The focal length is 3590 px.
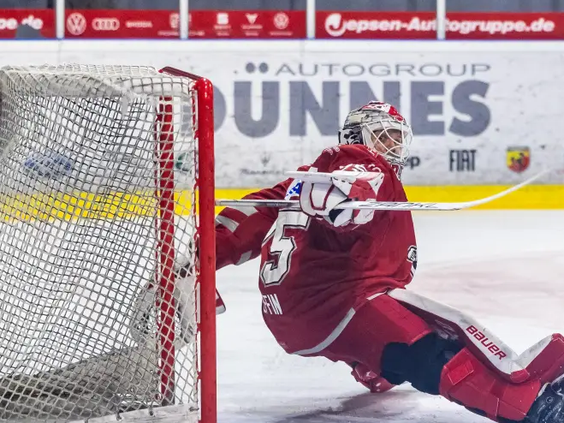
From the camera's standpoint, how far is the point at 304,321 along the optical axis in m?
8.36

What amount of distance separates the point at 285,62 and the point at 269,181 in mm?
622

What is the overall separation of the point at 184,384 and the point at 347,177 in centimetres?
63

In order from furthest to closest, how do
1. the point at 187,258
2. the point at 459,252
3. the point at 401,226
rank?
the point at 459,252, the point at 401,226, the point at 187,258

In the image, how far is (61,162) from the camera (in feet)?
23.8

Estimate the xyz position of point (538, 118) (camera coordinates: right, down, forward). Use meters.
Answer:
(1.33, -0.48, 18.65)

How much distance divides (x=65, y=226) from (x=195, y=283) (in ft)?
1.43

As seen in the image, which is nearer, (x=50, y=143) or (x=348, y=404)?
(x=50, y=143)

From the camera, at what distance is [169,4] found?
18.7 metres

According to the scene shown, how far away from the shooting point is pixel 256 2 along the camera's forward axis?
747 inches

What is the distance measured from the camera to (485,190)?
18.4 m

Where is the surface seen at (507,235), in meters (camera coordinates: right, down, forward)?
(1.03, 0.11, 16.32)

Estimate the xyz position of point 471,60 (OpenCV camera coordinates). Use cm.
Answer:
(98, -78, 1852)

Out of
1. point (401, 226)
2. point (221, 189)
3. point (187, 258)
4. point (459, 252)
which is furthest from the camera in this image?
point (221, 189)

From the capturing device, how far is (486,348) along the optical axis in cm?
800

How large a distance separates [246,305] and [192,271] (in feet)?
17.4

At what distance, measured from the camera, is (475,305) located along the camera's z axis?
12.4 meters

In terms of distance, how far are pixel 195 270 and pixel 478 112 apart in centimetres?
1156

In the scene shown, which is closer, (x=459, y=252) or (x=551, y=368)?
(x=551, y=368)

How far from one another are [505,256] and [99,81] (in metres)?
7.80

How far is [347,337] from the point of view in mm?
8274

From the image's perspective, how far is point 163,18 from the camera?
18.7 m
